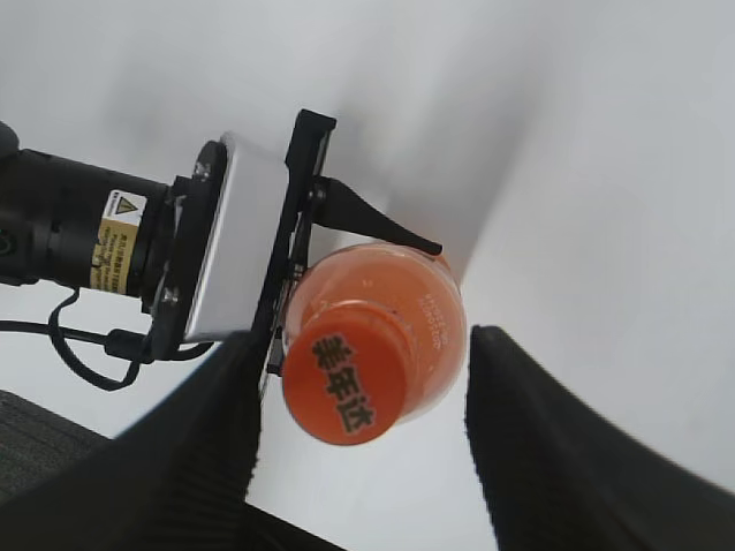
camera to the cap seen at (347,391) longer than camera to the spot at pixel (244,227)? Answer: No
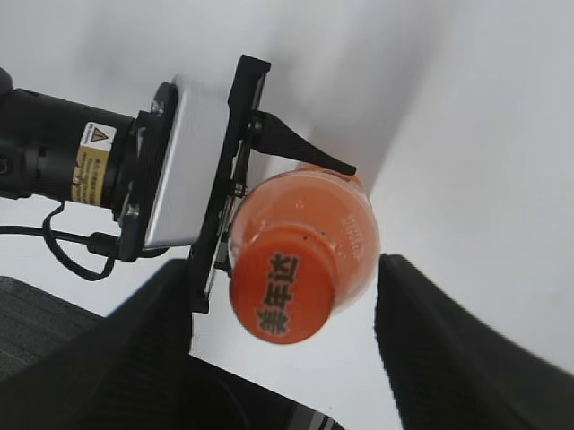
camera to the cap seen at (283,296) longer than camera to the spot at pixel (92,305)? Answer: No
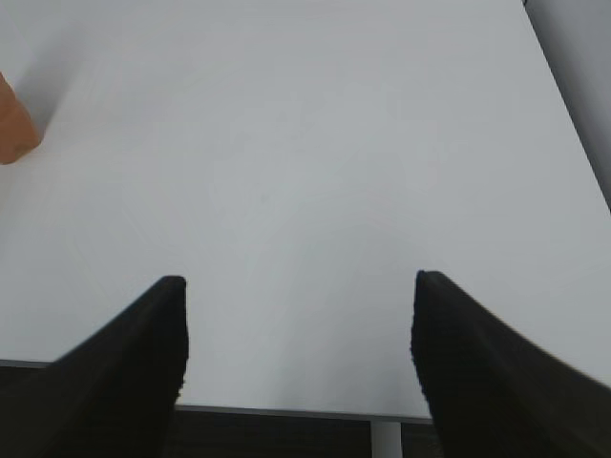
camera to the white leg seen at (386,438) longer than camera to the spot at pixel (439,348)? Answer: Yes
